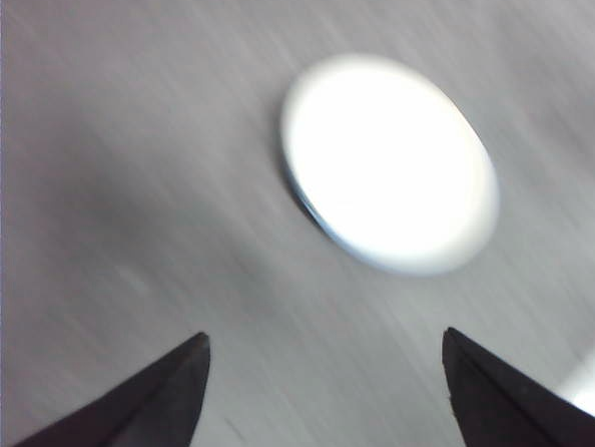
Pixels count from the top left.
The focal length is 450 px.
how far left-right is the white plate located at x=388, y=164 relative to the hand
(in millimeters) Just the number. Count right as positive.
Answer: 57
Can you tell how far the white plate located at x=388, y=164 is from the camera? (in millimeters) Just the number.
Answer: 440
